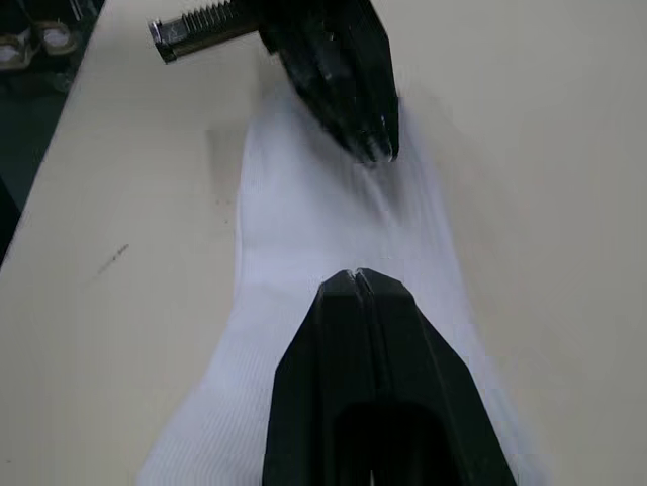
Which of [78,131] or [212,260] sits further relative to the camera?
[78,131]

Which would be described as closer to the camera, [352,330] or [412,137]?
[352,330]

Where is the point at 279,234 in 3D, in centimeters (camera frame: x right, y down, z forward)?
(-1.5, -0.3, 14.5)

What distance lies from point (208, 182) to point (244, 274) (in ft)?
0.171

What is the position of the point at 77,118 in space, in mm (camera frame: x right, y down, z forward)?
(-122, -63, 197)

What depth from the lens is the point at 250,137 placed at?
18.4 centimetres

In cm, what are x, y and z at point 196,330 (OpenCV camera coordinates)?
(-4.0, 2.8, 12.7)

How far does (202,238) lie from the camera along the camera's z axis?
0.496 feet

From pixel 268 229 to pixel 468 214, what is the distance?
79mm

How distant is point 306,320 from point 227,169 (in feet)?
0.380

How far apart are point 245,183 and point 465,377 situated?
12.5 cm

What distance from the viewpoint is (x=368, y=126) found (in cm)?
12.9

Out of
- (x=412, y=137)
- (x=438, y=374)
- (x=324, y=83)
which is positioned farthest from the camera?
(x=412, y=137)

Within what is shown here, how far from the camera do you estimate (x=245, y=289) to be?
13.4 centimetres

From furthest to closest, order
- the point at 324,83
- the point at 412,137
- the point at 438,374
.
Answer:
the point at 412,137, the point at 324,83, the point at 438,374

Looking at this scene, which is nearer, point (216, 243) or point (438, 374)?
point (438, 374)

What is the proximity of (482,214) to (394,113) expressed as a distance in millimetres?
58

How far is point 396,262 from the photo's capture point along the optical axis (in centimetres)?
13.9

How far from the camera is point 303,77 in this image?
0.139 m

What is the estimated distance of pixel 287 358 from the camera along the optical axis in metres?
0.067

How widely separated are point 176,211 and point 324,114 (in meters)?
0.070

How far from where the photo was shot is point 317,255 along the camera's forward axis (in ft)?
0.443

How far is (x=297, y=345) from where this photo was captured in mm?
69
